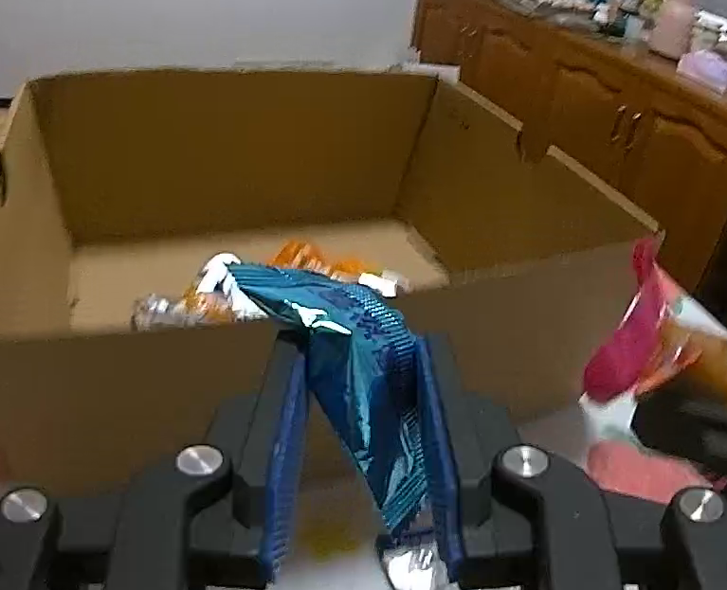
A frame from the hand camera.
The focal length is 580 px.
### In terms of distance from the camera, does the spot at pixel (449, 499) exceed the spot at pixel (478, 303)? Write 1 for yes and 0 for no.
0

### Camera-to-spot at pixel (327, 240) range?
0.439m

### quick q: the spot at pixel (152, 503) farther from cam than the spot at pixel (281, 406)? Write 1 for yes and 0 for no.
0

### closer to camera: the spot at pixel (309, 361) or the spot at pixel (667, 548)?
The spot at pixel (667, 548)

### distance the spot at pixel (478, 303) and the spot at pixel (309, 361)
0.118m

